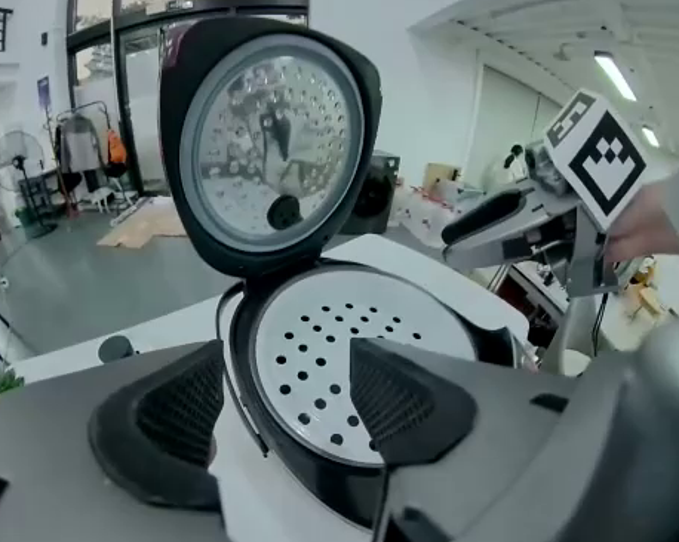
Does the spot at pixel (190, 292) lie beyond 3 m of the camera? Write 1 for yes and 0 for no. 0
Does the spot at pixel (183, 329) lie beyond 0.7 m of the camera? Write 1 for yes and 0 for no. 0
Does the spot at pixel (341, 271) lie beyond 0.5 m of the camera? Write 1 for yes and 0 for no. 0
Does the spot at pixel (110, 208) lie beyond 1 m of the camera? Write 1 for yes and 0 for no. 1
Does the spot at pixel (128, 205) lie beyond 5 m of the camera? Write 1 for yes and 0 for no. 0
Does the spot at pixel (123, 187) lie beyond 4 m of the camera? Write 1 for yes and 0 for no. 0
